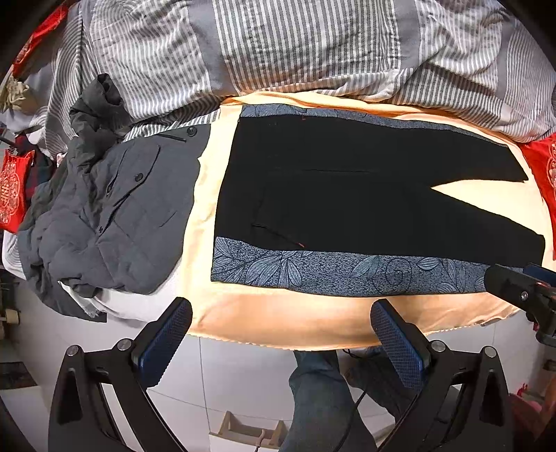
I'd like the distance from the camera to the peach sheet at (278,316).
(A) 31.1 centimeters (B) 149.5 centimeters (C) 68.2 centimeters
(A)
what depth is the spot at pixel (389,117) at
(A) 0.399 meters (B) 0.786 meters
(A)
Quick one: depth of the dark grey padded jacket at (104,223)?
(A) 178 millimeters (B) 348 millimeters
(B)
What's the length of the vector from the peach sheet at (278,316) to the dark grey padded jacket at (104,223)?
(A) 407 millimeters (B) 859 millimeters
(A)
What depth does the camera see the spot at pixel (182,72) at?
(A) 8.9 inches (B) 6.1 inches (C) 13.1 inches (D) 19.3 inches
(C)
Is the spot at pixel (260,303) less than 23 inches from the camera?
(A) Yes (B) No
(A)
